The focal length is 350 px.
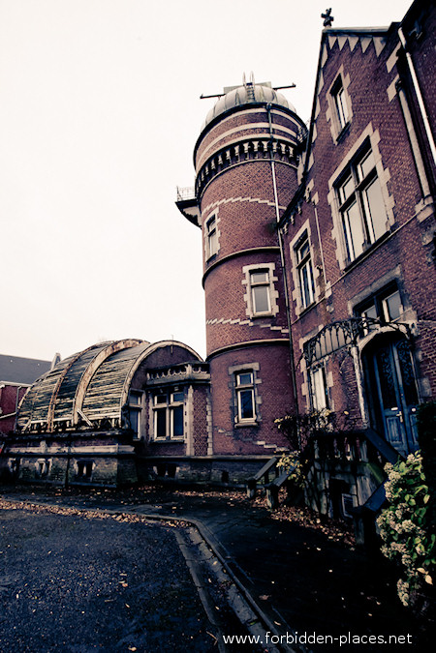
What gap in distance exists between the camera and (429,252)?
632 cm

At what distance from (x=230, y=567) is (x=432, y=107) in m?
8.59

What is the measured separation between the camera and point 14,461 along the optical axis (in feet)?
68.3

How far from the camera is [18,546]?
22.1 feet

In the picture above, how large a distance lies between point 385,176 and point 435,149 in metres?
1.33

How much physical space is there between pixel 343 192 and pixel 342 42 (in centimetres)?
416

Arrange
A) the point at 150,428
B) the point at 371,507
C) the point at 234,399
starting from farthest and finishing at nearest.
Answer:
1. the point at 150,428
2. the point at 234,399
3. the point at 371,507

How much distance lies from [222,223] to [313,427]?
10644mm

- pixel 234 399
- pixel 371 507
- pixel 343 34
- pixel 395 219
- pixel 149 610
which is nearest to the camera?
pixel 149 610

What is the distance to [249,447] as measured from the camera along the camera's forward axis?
44.0ft

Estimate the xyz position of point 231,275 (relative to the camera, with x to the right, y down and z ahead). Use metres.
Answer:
(0.58, -2.29, 15.59)

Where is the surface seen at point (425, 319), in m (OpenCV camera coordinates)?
(3.79, -0.12, 6.38)

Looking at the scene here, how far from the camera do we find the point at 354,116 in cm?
897

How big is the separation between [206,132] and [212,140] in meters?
0.95

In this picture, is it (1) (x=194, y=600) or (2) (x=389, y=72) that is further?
(2) (x=389, y=72)

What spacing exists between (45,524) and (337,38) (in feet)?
49.6

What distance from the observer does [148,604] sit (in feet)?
13.3

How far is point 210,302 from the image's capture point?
54.3ft

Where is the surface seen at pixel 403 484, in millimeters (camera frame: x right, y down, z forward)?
(2032, 1729, 3828)

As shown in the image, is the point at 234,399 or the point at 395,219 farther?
the point at 234,399

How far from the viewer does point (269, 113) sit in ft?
55.2

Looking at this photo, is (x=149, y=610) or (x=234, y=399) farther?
(x=234, y=399)

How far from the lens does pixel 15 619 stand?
382cm
